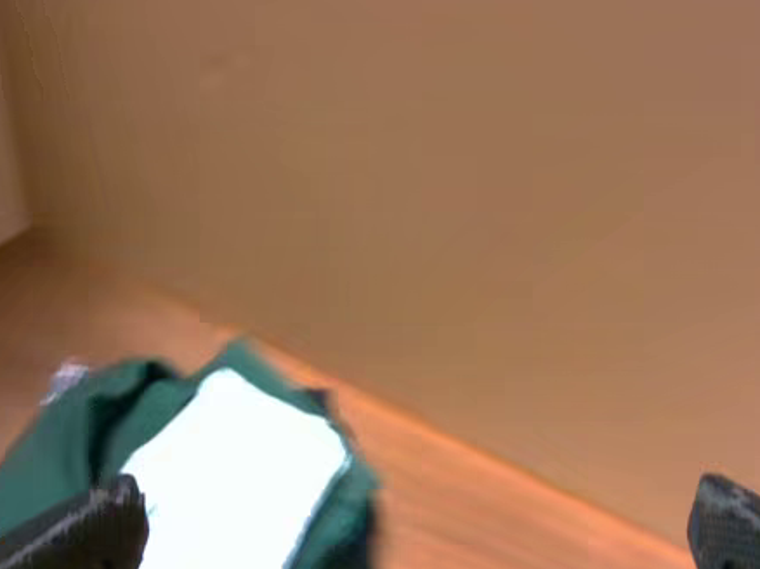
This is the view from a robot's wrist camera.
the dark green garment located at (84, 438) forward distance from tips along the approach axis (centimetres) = 20.0
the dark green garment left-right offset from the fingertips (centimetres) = 20.8 to the left
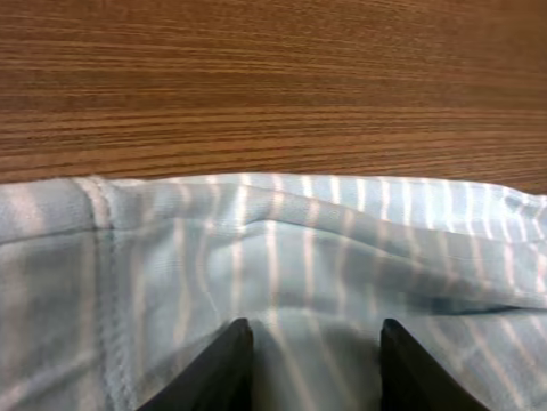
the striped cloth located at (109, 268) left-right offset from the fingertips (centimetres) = 5.0 to the left
